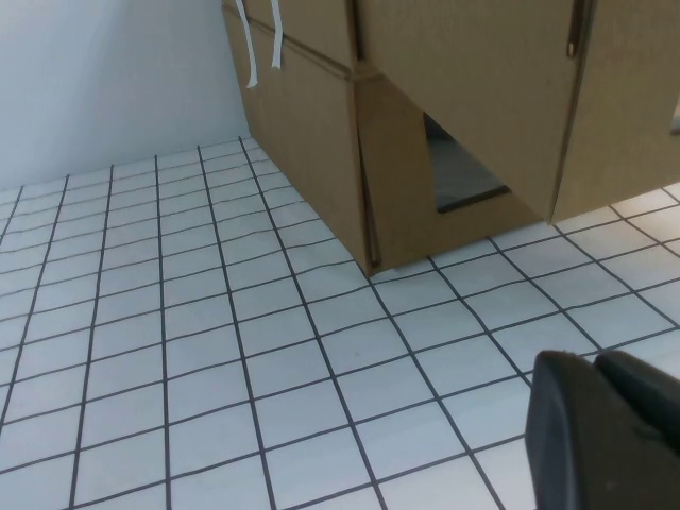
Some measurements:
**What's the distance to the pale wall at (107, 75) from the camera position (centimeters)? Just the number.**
66.9

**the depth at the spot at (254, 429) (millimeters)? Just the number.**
346

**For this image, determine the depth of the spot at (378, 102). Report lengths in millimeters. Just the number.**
386

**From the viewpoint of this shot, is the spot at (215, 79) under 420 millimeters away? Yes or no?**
No

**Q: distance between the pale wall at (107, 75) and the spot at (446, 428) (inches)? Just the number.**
20.8

